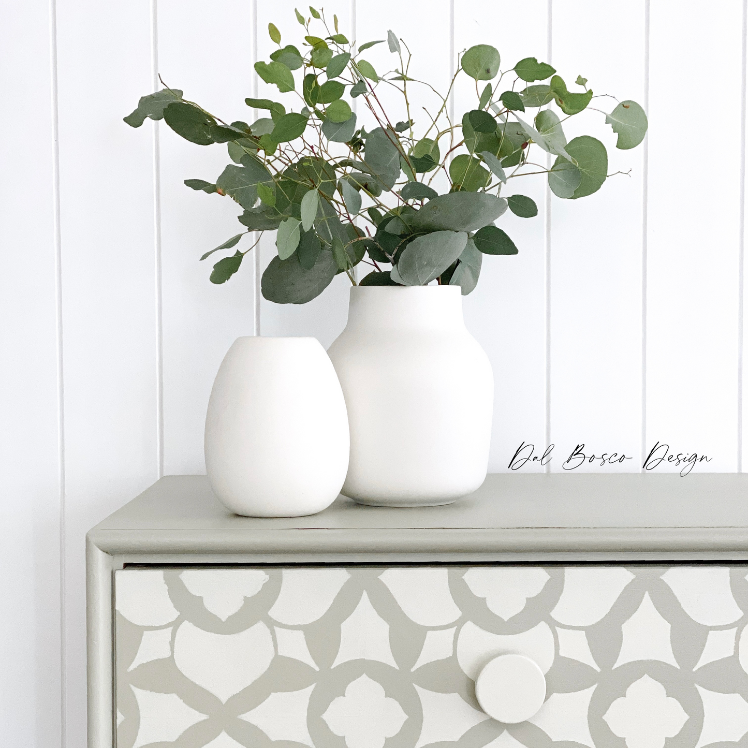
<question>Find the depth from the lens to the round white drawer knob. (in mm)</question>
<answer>Somewhere near 795 mm.</answer>
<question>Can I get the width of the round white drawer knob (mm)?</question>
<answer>Maybe 52 mm.</answer>
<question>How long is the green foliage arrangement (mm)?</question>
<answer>around 445 mm</answer>
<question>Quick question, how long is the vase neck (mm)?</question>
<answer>97 mm, roughly.</answer>
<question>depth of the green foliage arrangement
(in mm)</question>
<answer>About 917 mm from the camera.</answer>
